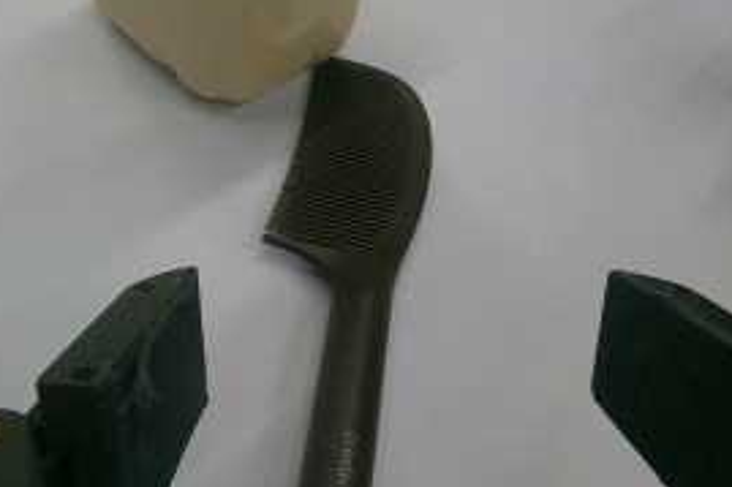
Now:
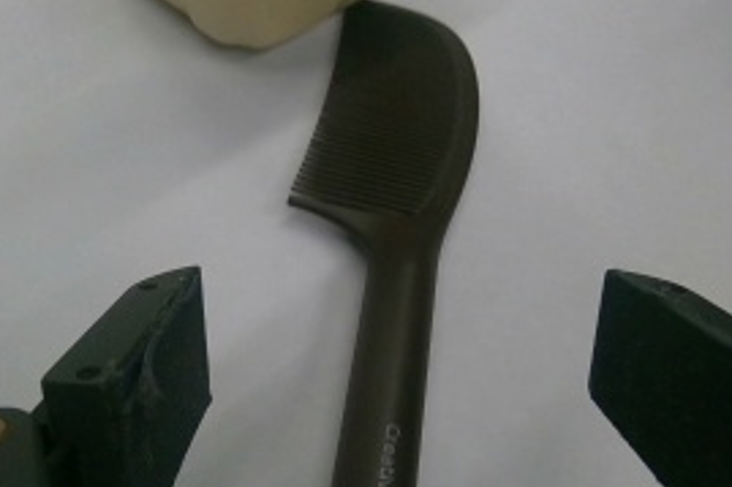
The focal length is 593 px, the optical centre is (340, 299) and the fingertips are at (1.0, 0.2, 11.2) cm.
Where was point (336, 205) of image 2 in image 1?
[304, 242]
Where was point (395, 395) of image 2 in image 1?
[354, 407]
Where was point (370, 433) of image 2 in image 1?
[332, 439]
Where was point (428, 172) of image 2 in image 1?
[386, 213]
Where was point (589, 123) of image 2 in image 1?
[531, 167]
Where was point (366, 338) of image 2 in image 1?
[329, 359]
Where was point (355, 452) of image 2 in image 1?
[320, 456]
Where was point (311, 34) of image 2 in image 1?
[284, 88]
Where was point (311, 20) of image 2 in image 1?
[284, 76]
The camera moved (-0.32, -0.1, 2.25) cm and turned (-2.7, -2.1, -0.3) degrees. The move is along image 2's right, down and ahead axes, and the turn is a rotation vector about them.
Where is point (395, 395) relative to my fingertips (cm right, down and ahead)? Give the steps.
Same point in image 1: (354, 407)
Lens distortion: small
Without the rotation = (354, 407) rotated by (2.7, 2.1, 0.3) degrees = (375, 379)
Parallax in x = 375 − 395 = -20 px
Pixels from centre = 375 − 340 = 35 px
Depth = (focal length × move right − pixels from centre × move ahead) ÷ parallax = (593 × (-0.32) − 35 × 2.25) ÷ (-20) = (-189.76 − 78.75) ÷ (-20) = -268.51 ÷ (-20) = 13.4 cm
Right of the camera = (x − centre x) × depth ÷ focal length = (395 − 340) × 13.4 ÷ 593 = 1.2 cm
Down from the camera = (y − centre y) × depth ÷ focal length = (395 − 299) × 13.4 ÷ 593 = 2.2 cm
From the fingertips = (right, down, depth) − fingertips = (1.2, 2.2, 13.4) − (1.0, 0.2, 11.2) = (0.2, 2.0, 2.2) cm
Would closing now pinch that exact spot? no
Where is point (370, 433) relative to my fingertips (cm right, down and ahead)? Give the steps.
Same point in image 1: (332, 439)
Lens distortion: small
Without the rotation = (332, 439) rotated by (2.7, 2.1, 0.3) degrees = (353, 410)
Parallax in y = 410 − 433 = -23 px
Pixels from centre = 410 − 299 = 111 px
Depth = (focal length × move down − pixels from centre × move ahead) ÷ parallax = (593 × (-0.1) − 111 × 2.25) ÷ (-23) = (-59.3 − 249.75) ÷ (-23) = -309.05 ÷ (-23) = 13.4 cm
Right of the camera = (x − centre x) × depth ÷ focal length = (370 − 340) × 13.4 ÷ 593 = 0.7 cm
Down from the camera = (y − centre y) × depth ÷ focal length = (433 − 299) × 13.4 ÷ 593 = 3.0 cm
From the fingertips = (right, down, depth) − fingertips = (0.7, 3.0, 13.4) − (1.0, 0.2, 11.2) = (-0.3, 2.8, 2.2) cm
Would closing now pinch that exact spot? no
